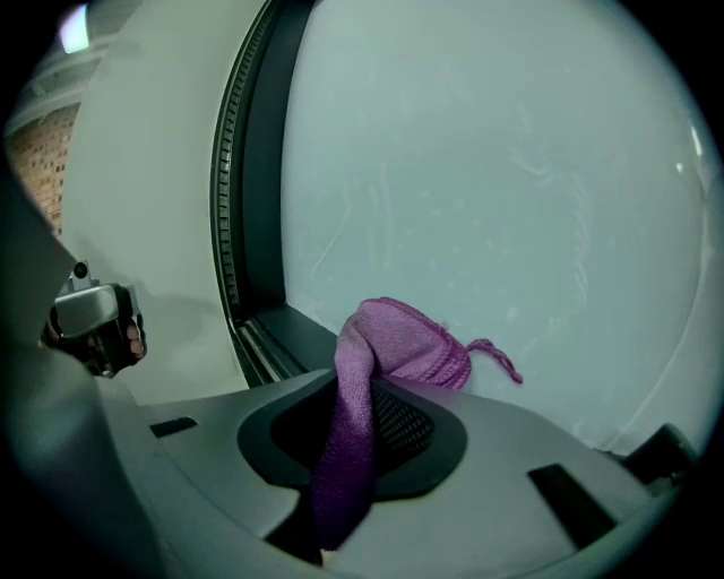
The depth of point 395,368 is 10.6 centimeters.
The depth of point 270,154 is 18.1 centimeters.
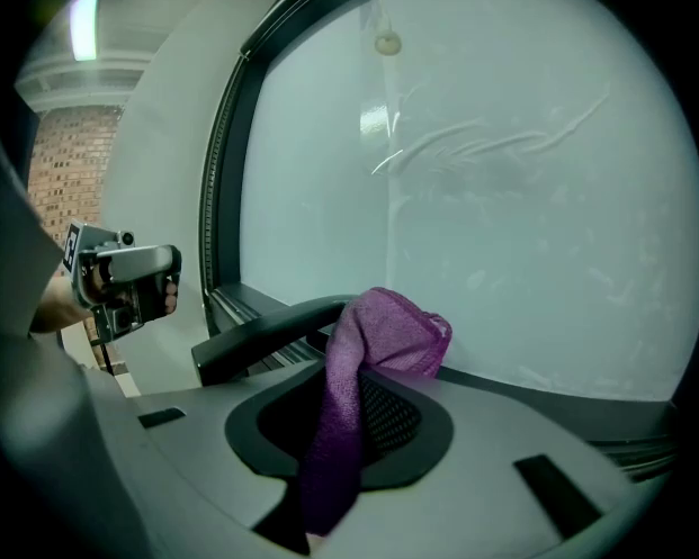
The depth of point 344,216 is 18.4 centimeters.
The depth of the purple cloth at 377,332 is 10.7 centimeters.
